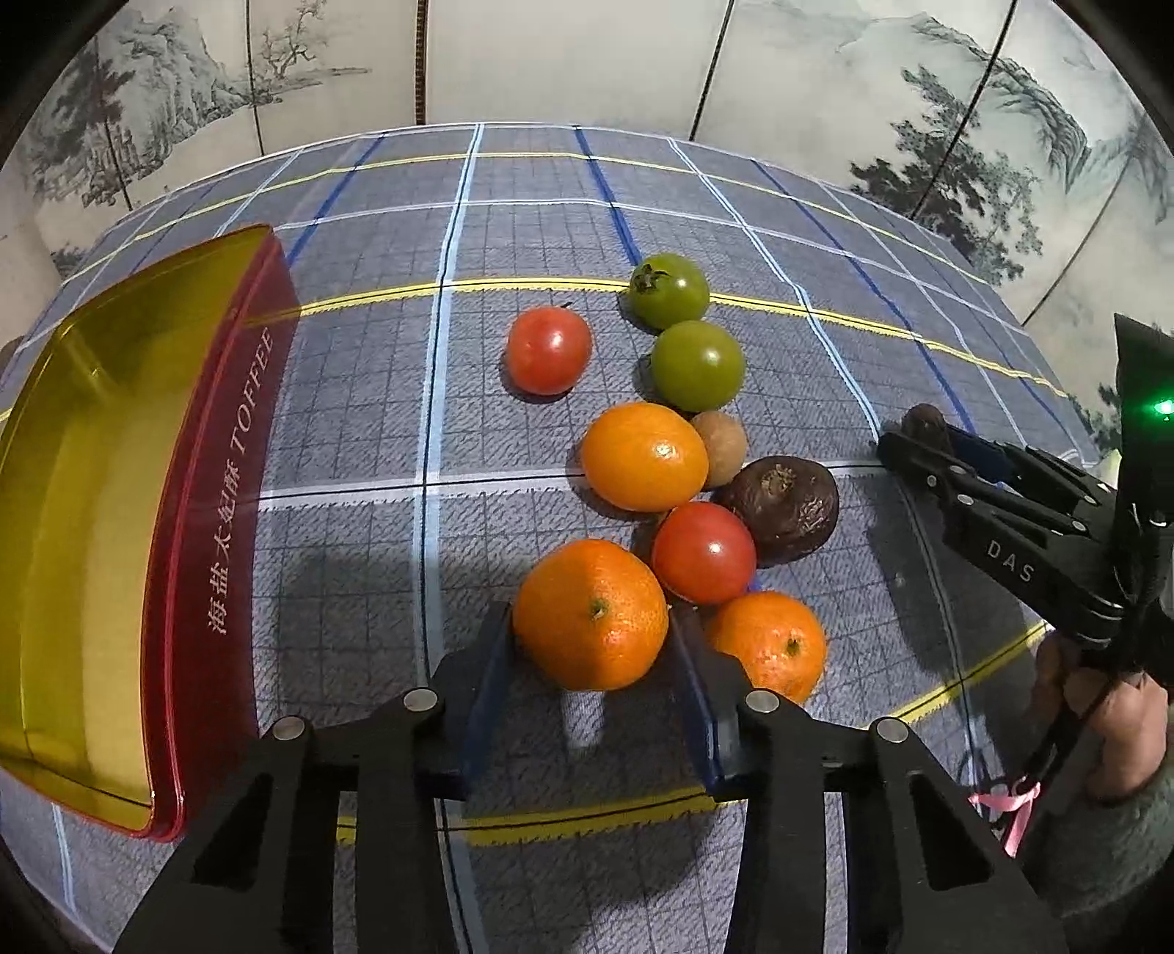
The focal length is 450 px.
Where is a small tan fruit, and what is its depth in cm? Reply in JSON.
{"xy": [723, 435], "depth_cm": 14.6}
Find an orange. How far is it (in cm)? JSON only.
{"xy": [588, 610], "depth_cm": 10.0}
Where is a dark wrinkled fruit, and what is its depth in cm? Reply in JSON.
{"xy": [789, 498], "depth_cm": 13.3}
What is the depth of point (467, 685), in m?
0.081
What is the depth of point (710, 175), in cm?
33.8
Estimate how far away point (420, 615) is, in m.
0.125
